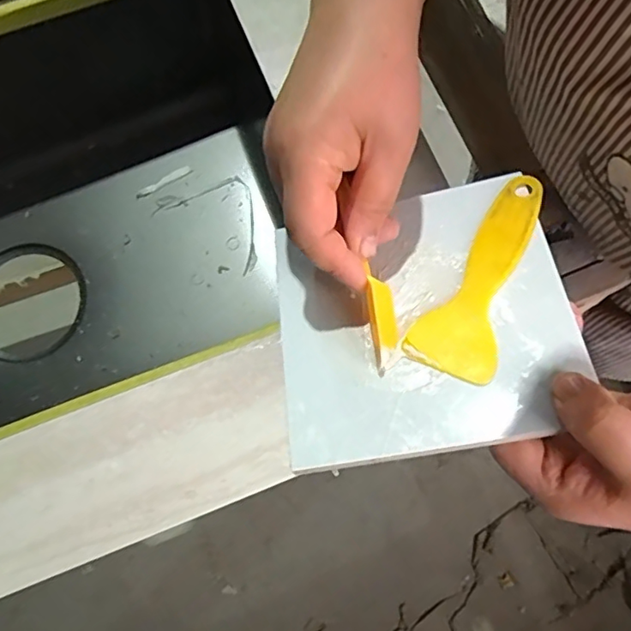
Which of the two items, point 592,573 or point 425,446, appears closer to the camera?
point 425,446

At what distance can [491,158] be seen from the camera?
0.582 m

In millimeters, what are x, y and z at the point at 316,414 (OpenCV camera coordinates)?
(1, 51, 287)

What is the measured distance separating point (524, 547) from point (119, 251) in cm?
98.2

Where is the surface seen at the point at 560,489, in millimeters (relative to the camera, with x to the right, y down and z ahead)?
(115, 82, 259)

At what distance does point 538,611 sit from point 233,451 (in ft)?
3.268

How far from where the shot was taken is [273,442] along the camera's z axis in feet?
1.275

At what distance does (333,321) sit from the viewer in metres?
0.307

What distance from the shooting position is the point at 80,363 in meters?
0.607

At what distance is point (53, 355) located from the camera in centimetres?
61.3

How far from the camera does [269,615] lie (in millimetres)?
1112

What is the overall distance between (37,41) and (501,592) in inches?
46.93

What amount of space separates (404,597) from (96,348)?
0.854m

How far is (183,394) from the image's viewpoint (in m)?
0.398

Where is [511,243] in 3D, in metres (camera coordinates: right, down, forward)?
(0.106, -0.039, 0.299)

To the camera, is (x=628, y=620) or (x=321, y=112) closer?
(x=321, y=112)

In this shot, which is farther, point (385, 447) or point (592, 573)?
point (592, 573)

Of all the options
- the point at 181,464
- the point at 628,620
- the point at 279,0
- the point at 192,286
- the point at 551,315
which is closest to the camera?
the point at 551,315

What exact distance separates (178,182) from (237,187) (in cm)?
7.1

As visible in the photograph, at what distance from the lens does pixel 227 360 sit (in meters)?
0.404

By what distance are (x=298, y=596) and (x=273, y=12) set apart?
105.4 cm

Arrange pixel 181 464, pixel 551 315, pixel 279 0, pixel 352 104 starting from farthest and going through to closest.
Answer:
1. pixel 279 0
2. pixel 181 464
3. pixel 551 315
4. pixel 352 104

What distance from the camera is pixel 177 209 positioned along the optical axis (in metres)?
0.658
